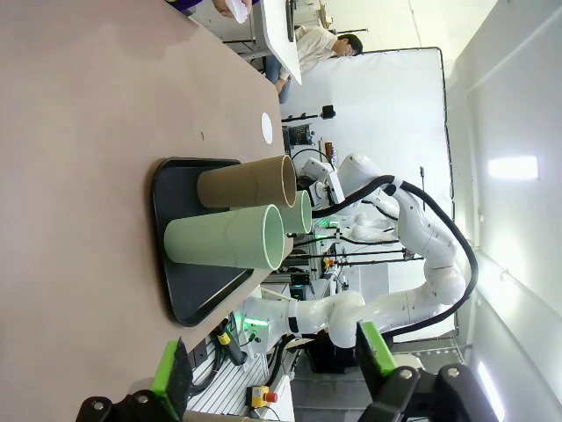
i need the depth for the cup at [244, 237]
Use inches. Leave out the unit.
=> 15.1
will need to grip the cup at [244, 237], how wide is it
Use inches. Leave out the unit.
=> 2.8
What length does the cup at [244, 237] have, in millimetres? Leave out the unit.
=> 172
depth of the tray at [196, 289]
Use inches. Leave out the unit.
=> 20.6
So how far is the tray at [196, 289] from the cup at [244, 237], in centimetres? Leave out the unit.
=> 19.6
